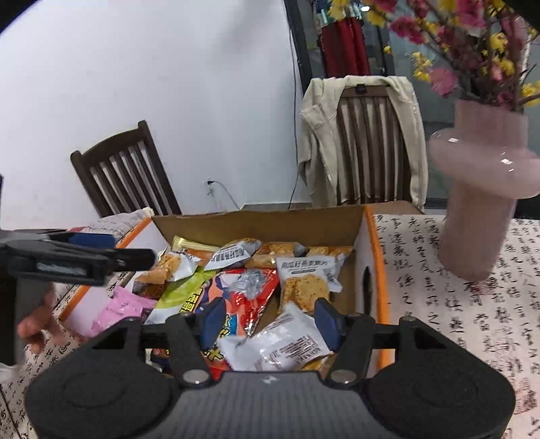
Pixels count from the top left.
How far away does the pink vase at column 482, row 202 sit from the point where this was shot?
17.9 cm
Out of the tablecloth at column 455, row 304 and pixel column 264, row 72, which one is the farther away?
pixel column 264, row 72
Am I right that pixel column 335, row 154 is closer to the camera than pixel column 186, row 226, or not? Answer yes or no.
no
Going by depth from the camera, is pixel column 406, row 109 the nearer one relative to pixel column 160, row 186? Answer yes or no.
yes
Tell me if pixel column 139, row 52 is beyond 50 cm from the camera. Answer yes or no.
yes
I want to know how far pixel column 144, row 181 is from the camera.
92.4 cm
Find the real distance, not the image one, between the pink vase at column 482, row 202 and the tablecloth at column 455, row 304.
10.9 cm
